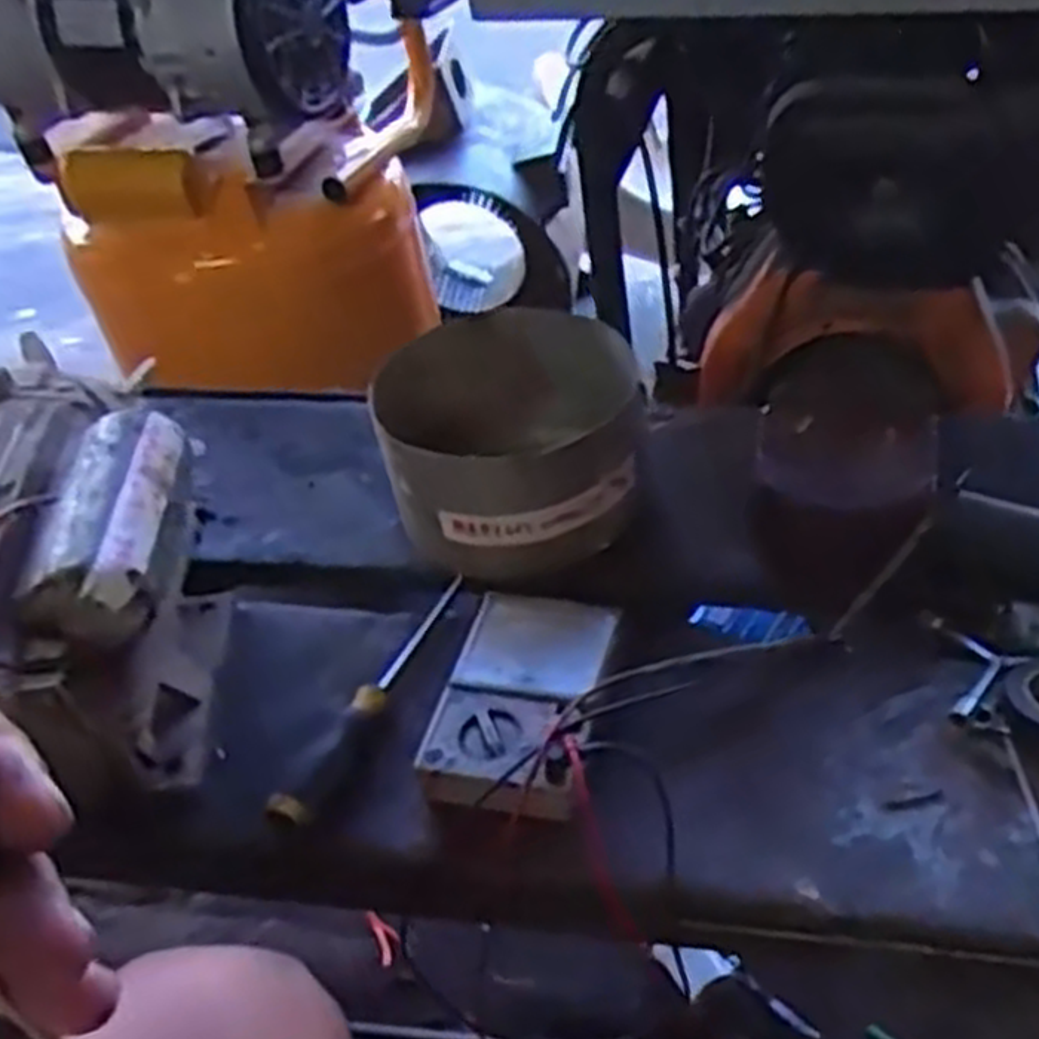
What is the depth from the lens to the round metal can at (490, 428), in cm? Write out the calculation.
Opposite edges: (375, 433), (646, 433)
Actual size parallel to the image plane ≈ 18.6 cm
Size in the image = 646 - 375 = 271 px
Focal length ≈ 1110 px
Depth = focal length · actual size / size in the image = 1110 · 18.6 / 271 = 76.2 cm
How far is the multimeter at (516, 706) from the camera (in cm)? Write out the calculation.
Opposite edges: (539, 597), (486, 809)
Actual size parallel to the image plane ≈ 12.8 cm
Size in the image = √((539 - 486)² + (809 - 597)²) = 219 px
Depth = focal length · actual size / size in the image = 1110 · 12.8 / 219 = 64.9 cm
